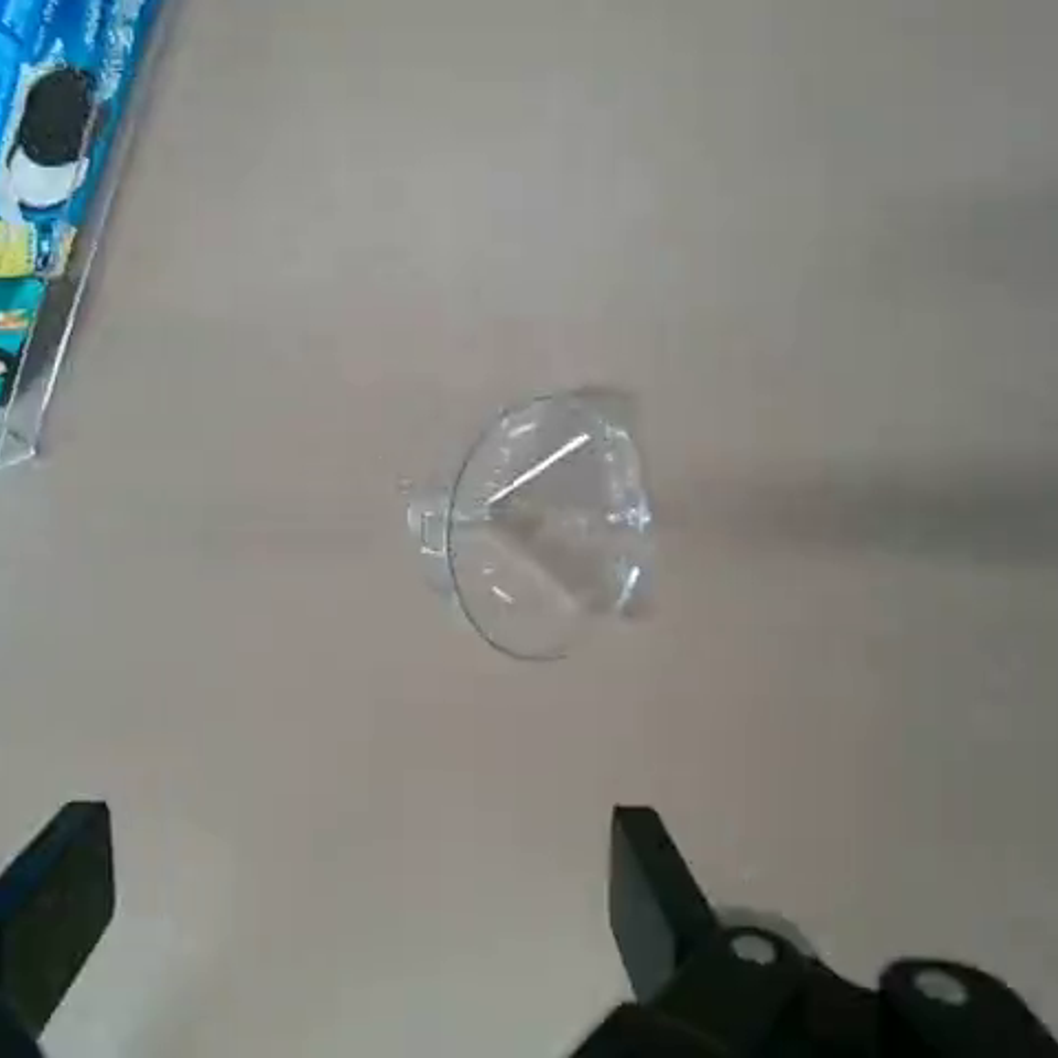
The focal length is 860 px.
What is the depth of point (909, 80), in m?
0.31
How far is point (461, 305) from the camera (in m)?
0.40
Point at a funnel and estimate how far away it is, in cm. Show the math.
Pixel: (543, 523)
Opposite edges: (490, 427), (616, 616)
Apparent size = sqrt((616 - 490)^2 + (616 - 427)^2) = 227 px
Real size: about 11.1 cm
Distance = focal length * real size / apparent size = 860 * 11.1 / 227 = 42.1 cm
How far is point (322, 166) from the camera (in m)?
0.40
